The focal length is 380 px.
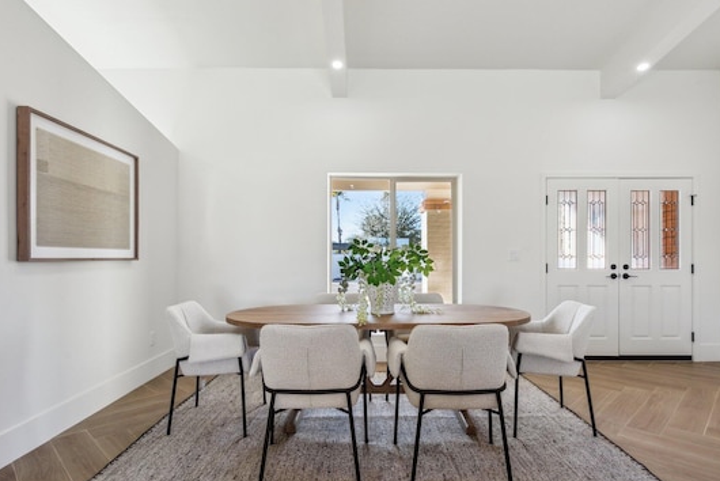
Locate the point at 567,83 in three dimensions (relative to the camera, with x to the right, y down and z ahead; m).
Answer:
(2.26, -1.70, 4.22)

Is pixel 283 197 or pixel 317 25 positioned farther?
pixel 283 197

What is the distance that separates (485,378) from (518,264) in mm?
2709

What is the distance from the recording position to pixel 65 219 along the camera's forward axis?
2450 mm

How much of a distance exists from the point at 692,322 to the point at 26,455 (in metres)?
5.74

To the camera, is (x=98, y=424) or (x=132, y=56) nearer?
(x=98, y=424)

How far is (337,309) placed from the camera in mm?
2676

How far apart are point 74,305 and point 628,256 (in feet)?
16.6

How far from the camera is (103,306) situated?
9.32 feet

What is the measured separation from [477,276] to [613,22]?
2592 mm

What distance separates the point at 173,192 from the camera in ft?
13.2

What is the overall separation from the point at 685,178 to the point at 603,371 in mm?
2331

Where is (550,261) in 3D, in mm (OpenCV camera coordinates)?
(2080, 236, 4135)

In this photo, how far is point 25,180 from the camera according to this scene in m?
2.13

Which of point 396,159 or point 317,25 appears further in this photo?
point 396,159

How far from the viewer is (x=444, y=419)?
8.22ft

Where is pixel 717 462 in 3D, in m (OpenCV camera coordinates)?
(1.89, 1.18, 1.95)

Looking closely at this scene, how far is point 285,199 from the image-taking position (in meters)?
4.13

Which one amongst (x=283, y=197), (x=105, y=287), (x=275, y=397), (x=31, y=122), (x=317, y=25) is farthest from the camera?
(x=283, y=197)

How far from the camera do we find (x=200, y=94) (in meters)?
4.19

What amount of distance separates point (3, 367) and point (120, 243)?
1.24 meters

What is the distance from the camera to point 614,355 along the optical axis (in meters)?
4.04

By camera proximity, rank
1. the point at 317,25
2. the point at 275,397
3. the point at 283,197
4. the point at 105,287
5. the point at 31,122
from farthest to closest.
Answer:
the point at 283,197 → the point at 317,25 → the point at 105,287 → the point at 31,122 → the point at 275,397
